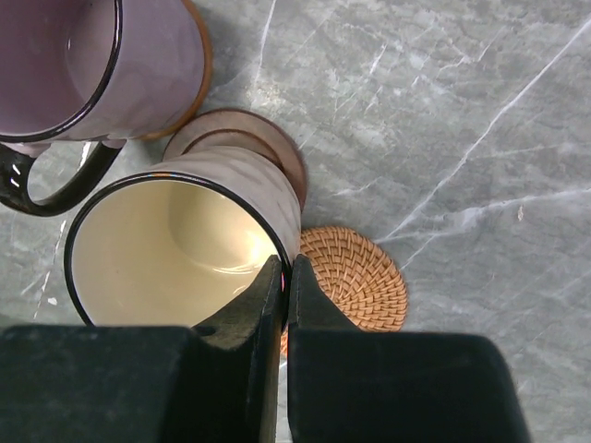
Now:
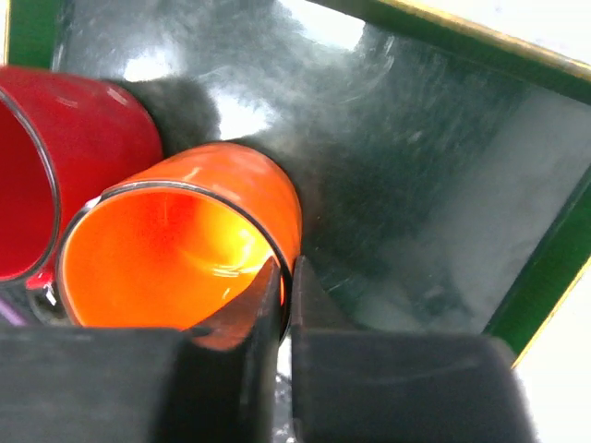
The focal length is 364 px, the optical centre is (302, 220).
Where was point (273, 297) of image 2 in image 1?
on the gripper
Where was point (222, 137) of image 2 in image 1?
out of view
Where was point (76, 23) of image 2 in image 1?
out of view
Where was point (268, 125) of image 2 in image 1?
out of view
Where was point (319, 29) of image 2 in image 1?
out of view
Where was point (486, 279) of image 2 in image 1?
out of view
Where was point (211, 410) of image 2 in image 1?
on the gripper
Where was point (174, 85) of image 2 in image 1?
out of view
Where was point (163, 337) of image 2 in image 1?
on the gripper
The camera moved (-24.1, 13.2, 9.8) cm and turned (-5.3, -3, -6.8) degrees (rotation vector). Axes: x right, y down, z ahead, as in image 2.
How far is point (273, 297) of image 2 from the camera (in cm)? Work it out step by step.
In image 1: it moves with the camera, so can't triangulate
Estimated depth ≈ 10.1 cm
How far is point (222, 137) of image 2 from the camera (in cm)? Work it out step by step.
In image 1: out of view, so can't triangulate
Estimated depth ≈ 20.4 cm
